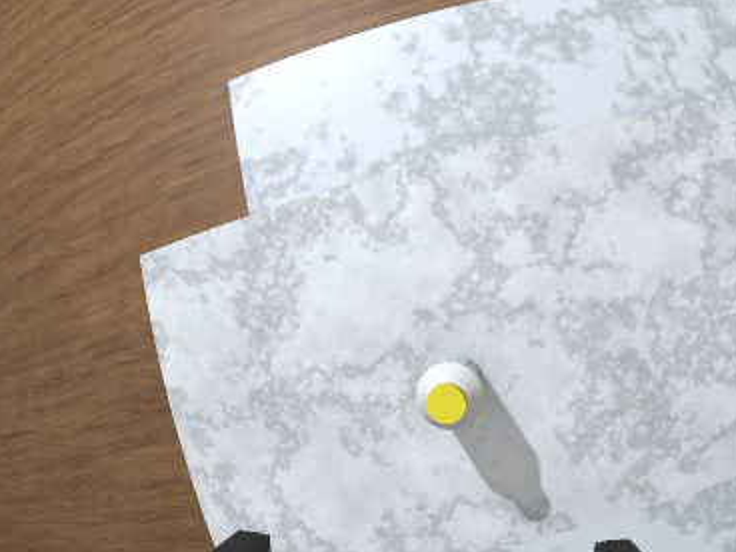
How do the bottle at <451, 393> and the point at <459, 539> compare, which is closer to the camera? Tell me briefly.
The bottle at <451, 393> is nearer.
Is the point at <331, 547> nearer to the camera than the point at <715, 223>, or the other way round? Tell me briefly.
The point at <715, 223> sits closer.
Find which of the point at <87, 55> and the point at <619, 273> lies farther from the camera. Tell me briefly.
I'd go with the point at <87, 55>.
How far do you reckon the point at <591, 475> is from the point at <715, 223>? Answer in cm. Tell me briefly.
roughly 28.9 cm
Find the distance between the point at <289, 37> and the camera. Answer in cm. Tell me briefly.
I'd say 123.0 cm.
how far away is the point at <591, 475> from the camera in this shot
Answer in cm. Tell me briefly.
About 45.5 cm from the camera.
